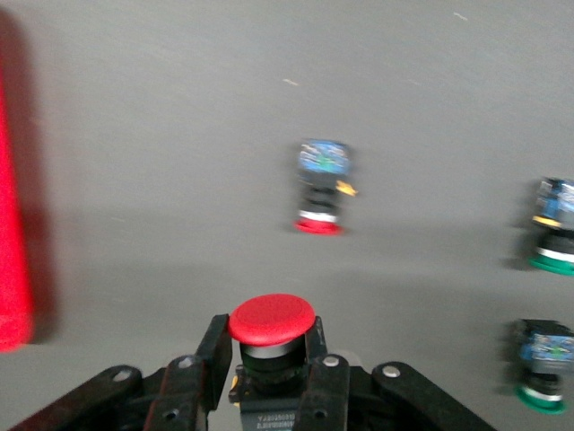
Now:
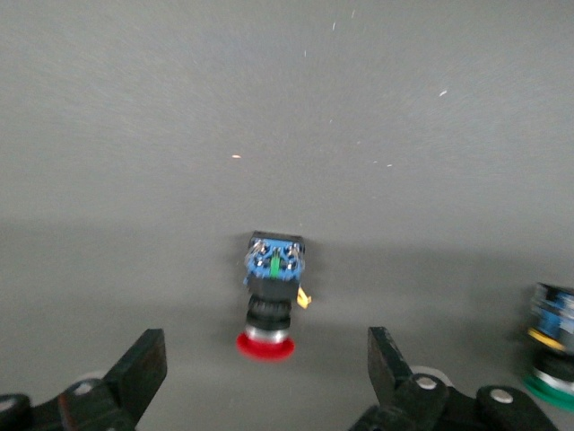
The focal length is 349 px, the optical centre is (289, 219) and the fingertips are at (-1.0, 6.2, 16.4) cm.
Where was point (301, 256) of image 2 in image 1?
[344, 155]
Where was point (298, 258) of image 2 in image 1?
[341, 156]
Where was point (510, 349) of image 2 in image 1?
[517, 235]
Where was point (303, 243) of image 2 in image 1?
[345, 148]
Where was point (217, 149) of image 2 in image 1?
[275, 76]
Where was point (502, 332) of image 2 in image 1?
[510, 221]
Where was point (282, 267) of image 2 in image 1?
[329, 162]
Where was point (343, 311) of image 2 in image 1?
[378, 202]
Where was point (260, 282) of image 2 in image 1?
[313, 175]
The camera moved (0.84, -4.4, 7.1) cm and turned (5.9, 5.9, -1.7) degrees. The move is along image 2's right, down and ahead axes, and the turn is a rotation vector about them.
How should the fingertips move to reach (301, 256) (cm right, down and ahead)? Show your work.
Match in image 1: (344, 155)
Lens distortion: small
Without the rotation = (344, 155) rotated by (-5.9, -5.9, 1.7) degrees = (308, 193)
Parallax in y = 193 - 256 = -63 px
Pixels from centre = 193 - 219 = -26 px
Depth = (focal length * move down - pixels from centre * move ahead) / parallax = (349 * (-4.4) - (-26) * 7.1) / (-63) = (-1535.6 - (-184.6)) / (-63) = -1351 / (-63) = 21.4 cm
Right of the camera = (x - centre x) * depth / focal length = (301 - 289) * 21.4 / 349 = 0.7 cm
Down from the camera = (y - centre y) * depth / focal length = (256 - 219) * 21.4 / 349 = 2.3 cm
From the fingertips = (right, down, depth) - fingertips = (0.7, 2.3, 21.4) - (-1.0, 6.2, 16.4) = (1.7, -3.9, 5.0) cm
Between the fingers? no
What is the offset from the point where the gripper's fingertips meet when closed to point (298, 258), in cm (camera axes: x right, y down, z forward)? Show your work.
Match in image 1: (341, 156)
Lens distortion: small
Without the rotation = (341, 156) rotated by (-5.9, -5.9, 1.7) degrees = (306, 194)
Parallax in y = 194 - 258 = -64 px
Pixels from centre = 194 - 219 = -25 px
Depth = (focal length * move down - pixels from centre * move ahead) / parallax = (349 * (-4.4) - (-25) * 7.1) / (-64) = (-1535.6 - (-177.5)) / (-64) = -1358.1 / (-64) = 21.2 cm
Right of the camera = (x - centre x) * depth / focal length = (298 - 289) * 21.2 / 349 = 0.5 cm
Down from the camera = (y - centre y) * depth / focal length = (258 - 219) * 21.2 / 349 = 2.4 cm
From the fingertips = (right, down, depth) - fingertips = (0.5, 2.4, 21.2) - (-1.0, 6.2, 16.4) = (1.5, -3.8, 4.8) cm
Between the fingers? no
